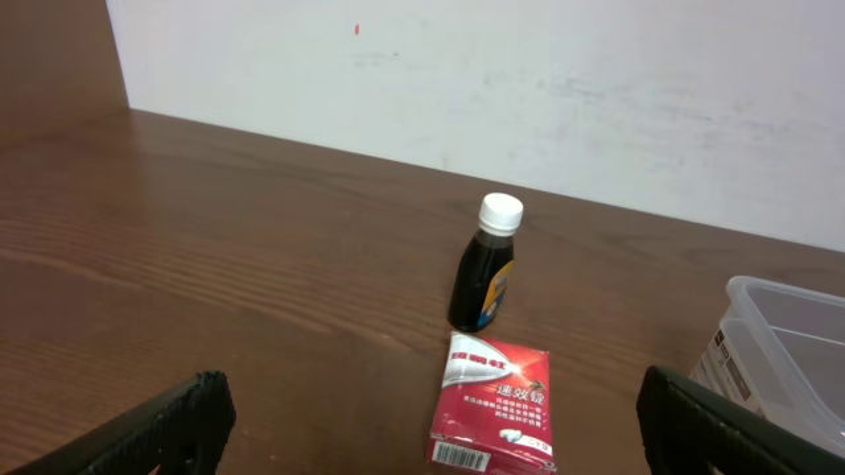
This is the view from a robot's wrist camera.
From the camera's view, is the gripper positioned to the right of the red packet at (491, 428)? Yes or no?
no
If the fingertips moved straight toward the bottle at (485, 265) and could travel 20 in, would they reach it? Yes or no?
yes
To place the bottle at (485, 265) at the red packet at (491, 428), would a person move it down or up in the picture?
down
